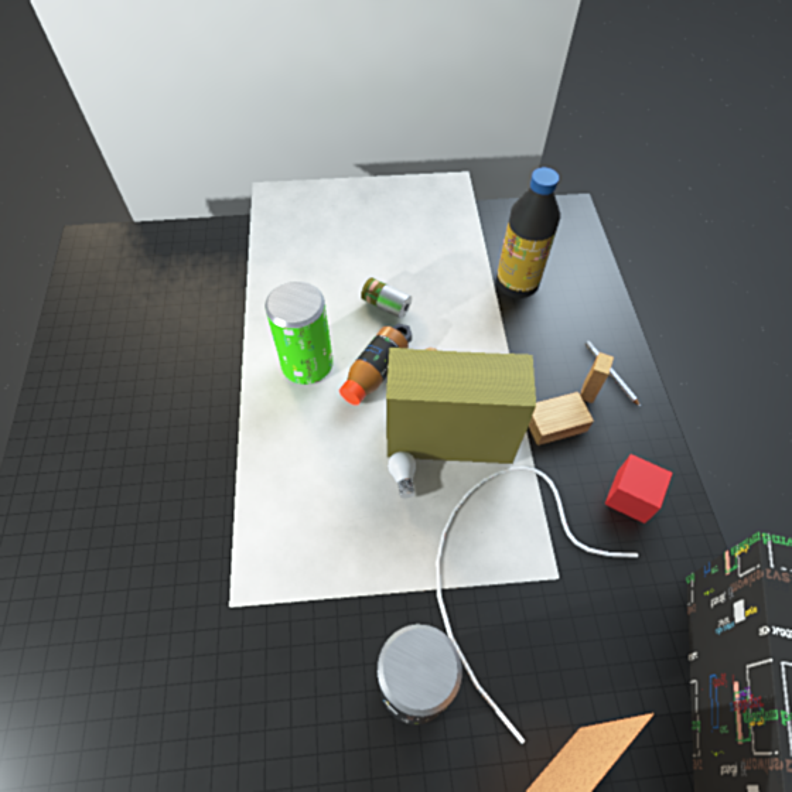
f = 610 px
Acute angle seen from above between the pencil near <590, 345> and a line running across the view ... 63°
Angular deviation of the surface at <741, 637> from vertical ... 0°
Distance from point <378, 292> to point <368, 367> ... 12.6 cm
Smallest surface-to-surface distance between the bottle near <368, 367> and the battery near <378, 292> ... 3.9 cm
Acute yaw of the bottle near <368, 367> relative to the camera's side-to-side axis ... 58°
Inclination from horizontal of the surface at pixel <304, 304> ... 0°
